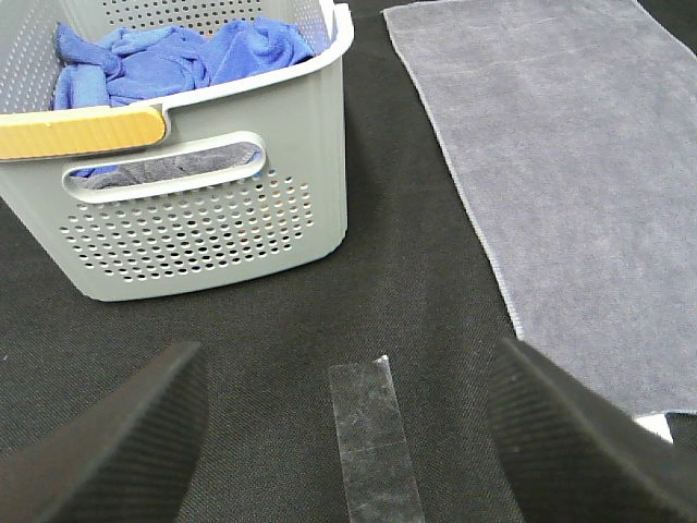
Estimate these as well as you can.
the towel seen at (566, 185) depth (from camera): 49.5 cm
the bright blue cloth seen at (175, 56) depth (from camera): 54.6 cm
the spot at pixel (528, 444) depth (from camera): 10.0 cm
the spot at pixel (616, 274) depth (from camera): 42.9 cm
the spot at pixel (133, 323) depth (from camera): 42.3 cm
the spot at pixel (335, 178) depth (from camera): 39.5 cm
